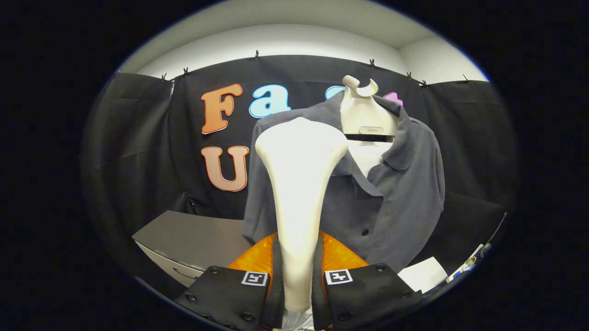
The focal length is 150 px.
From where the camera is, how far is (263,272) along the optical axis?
0.215 feet

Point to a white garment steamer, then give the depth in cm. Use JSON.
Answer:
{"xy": [298, 184], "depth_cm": 11.5}

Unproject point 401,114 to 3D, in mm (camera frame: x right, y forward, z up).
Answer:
(186, 201, 109)

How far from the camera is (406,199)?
0.703 feet

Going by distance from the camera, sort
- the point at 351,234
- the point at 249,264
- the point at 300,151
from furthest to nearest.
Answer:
1. the point at 351,234
2. the point at 300,151
3. the point at 249,264

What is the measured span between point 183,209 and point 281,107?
98.1cm

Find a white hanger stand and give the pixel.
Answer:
[366, 115]

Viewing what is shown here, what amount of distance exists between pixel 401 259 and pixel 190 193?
45.05 inches

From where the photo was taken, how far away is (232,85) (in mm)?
668

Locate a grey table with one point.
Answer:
[193, 239]

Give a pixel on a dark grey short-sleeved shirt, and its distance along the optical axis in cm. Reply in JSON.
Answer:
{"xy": [395, 197], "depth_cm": 21.4}

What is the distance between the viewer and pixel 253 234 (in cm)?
20.0

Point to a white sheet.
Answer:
[423, 273]

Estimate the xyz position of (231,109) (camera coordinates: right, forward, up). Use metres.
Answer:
(-0.378, 0.708, 0.369)

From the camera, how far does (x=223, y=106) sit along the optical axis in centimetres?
69.7

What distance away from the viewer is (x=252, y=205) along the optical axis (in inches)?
8.12

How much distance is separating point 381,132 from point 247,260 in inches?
10.64

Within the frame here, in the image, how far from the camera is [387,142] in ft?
0.741

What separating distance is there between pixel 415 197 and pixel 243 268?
11.92 inches

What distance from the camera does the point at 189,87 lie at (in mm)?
621

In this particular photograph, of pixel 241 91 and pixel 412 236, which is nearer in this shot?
pixel 412 236

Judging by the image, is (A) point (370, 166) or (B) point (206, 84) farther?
(B) point (206, 84)
